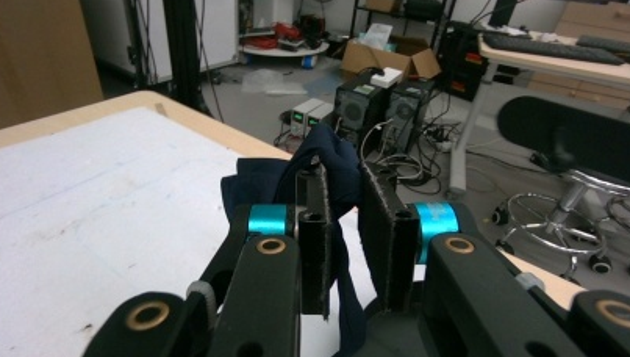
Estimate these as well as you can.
The depth of the cloth at (252, 188) is 15 cm.
The direct distance between the surface at (482, 63) and the cloth at (252, 188) works out to 268 cm.
The camera sees the surface at (146, 240) at a depth of 31 cm.
The scene depth at the surface at (111, 75) is 209 cm.
Measured point to point, the surface at (371, 35) and the surface at (146, 240) are 251 cm apart.
In camera coordinates, the surface at (371, 35) has a depth of 249 cm.
The range from the camera to the surface at (482, 63) is 241 cm.
